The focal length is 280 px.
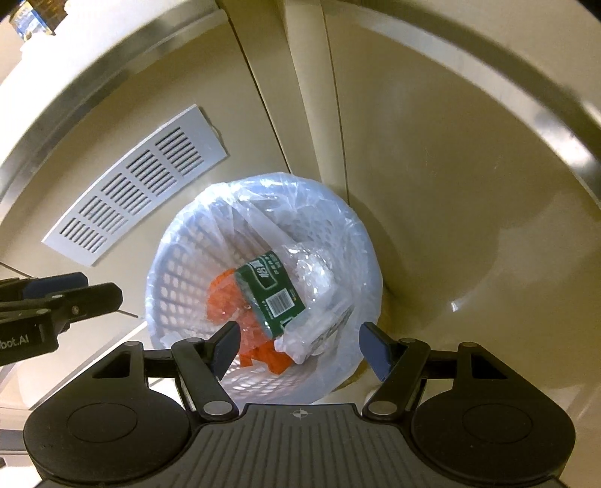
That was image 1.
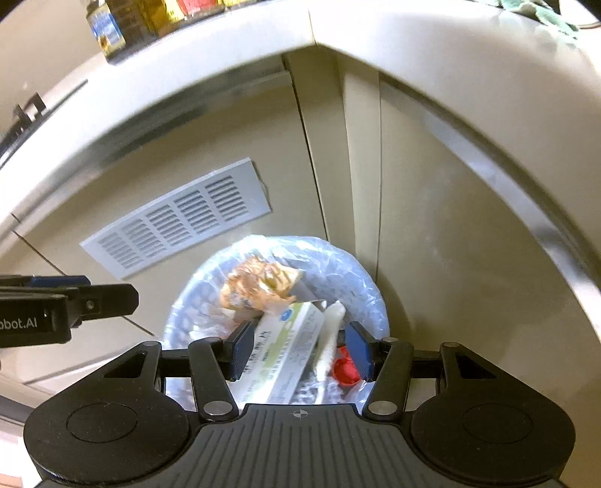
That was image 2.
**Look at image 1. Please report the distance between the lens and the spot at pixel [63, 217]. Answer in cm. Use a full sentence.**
The depth at the spot at pixel [63, 217] is 22.0 cm.

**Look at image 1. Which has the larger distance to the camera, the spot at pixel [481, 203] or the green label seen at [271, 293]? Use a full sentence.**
Of the spot at pixel [481, 203] and the green label seen at [271, 293], the more distant from the viewpoint is the green label seen at [271, 293].

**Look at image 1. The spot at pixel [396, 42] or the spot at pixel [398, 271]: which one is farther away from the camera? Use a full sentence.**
Of the spot at pixel [396, 42] and the spot at pixel [398, 271], the more distant from the viewpoint is the spot at pixel [398, 271].

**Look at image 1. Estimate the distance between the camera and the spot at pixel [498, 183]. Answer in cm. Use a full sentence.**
The depth at the spot at pixel [498, 183] is 11.1 cm.

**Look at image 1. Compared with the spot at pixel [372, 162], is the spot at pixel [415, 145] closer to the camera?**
Yes

